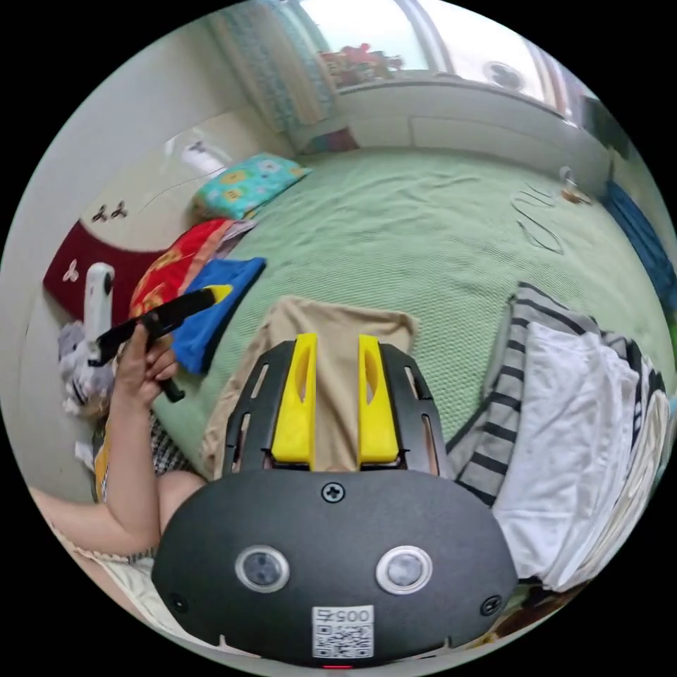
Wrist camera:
Pick the farther one: the surface at (360, 235) or the surface at (373, 195).
I'd go with the surface at (373, 195).
ok so the surface at (481, 395) and the surface at (485, 261), which one is further away from the camera in this shot
It's the surface at (485, 261).
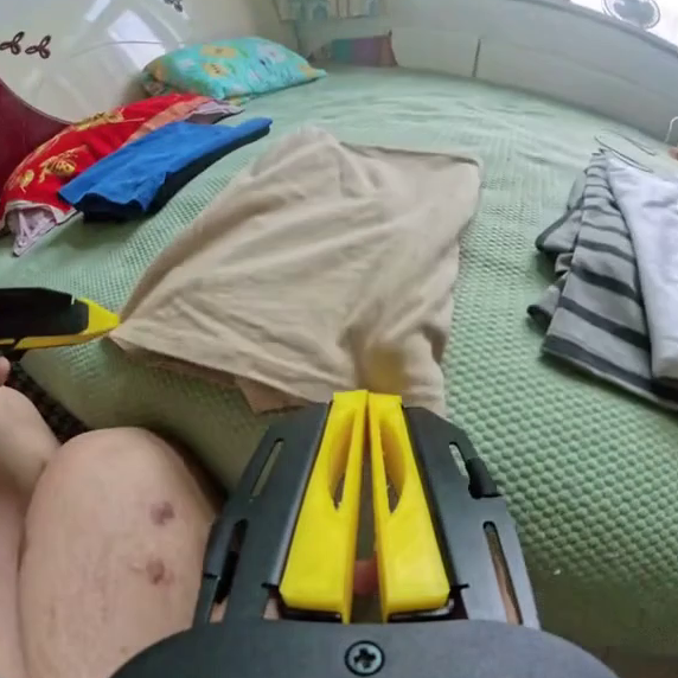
Pick the farther one: the surface at (582, 337) or the surface at (528, 436).
I'd go with the surface at (582, 337).
ok so the surface at (405, 108) and the surface at (624, 236), which one is further away from the camera in this shot
It's the surface at (405, 108).
